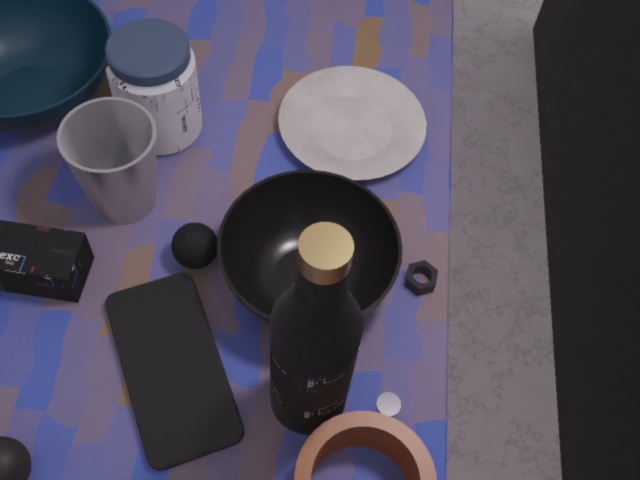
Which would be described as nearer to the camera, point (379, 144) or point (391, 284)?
point (391, 284)

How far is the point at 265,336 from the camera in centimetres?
63.1

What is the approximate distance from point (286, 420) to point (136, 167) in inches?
9.07

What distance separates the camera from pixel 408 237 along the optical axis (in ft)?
2.265

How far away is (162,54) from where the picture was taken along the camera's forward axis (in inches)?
25.44

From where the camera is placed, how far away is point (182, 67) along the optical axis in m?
0.648

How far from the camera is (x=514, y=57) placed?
1.696 m

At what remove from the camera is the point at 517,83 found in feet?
5.429

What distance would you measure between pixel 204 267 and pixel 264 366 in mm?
106

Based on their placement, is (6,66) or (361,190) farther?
(6,66)

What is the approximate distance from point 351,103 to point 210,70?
0.150 metres

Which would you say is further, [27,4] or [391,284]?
[27,4]

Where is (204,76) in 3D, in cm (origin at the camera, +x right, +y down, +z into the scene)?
(-11.8, -16.7, 78.0)

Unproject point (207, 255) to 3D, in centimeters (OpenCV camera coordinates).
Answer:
(-9.4, 1.3, 63.7)

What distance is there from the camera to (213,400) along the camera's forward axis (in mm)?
591

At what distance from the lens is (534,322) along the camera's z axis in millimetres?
1350

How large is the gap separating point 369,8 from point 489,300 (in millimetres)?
683

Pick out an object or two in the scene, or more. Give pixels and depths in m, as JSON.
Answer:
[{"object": "jar", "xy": [157, 78], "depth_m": 0.637}, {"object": "plate", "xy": [352, 122], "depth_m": 0.753}]
